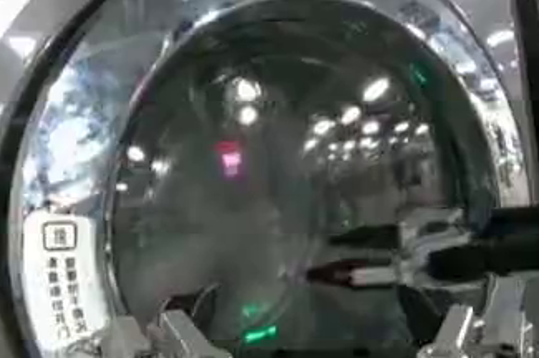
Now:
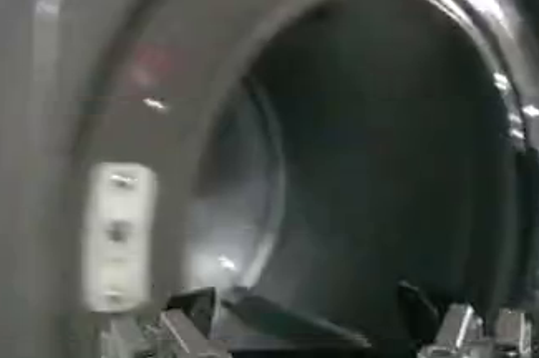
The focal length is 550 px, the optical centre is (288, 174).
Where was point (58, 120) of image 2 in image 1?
out of view
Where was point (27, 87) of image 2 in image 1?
out of view
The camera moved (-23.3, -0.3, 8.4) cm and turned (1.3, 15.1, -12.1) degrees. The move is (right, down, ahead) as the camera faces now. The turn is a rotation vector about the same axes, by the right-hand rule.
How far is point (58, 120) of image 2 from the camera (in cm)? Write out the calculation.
In image 1: out of view, so can't triangulate
Estimated depth ≈ 27.2 cm
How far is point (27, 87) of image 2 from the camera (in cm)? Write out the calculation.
In image 1: out of view, so can't triangulate
Estimated depth ≈ 26.6 cm
